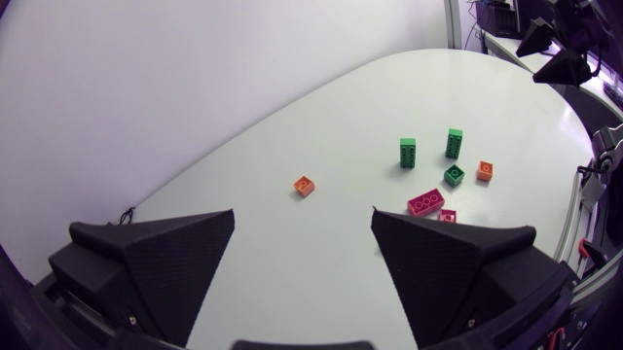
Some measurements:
The surface at (341, 226) sits 382 mm from the camera.
The surface at (419, 145) sits 451 mm from the camera.
The surface at (406, 245) sits 75 mm from the camera.
The surface at (238, 272) sits 372 mm from the camera.
